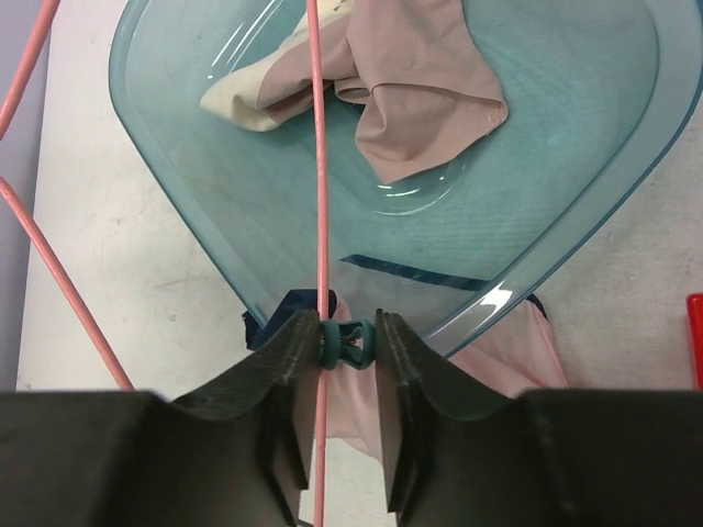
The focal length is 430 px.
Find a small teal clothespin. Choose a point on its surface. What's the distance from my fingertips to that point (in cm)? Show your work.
Where the fingertips would meet: pixel (340, 316), depth ≈ 14.9 cm
Small teal clothespin: pixel (341, 346), depth ≈ 13.2 cm
Forward = object depth − fingertip depth = 13.2 − 14.9 = -1.7 cm
Right of the fingertips ≈ 0.0 cm
Down from the fingertips ≈ 0.7 cm
Total distance = √(forward² + right² + down²) = √((-1.7)² + 0.0² + 0.7²) = 1.8 cm
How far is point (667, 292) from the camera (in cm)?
22.5
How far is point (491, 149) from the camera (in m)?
0.28
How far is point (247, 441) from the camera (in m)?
0.05
